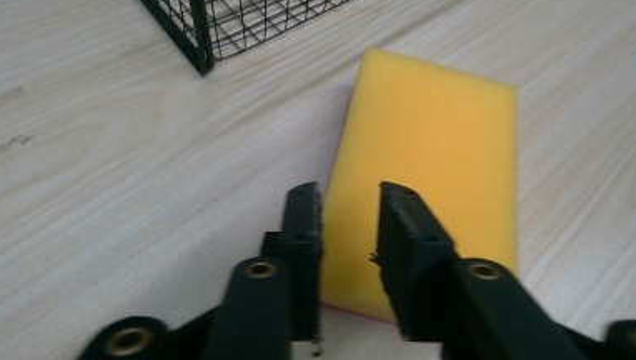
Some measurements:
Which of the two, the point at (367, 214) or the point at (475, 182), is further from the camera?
point at (475, 182)
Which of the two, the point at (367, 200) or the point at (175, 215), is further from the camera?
point at (175, 215)
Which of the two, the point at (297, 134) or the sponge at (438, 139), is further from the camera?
point at (297, 134)
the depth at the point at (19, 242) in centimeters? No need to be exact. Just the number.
14
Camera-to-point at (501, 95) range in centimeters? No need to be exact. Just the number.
16
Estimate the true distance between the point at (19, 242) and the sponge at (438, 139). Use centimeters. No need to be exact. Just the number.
17
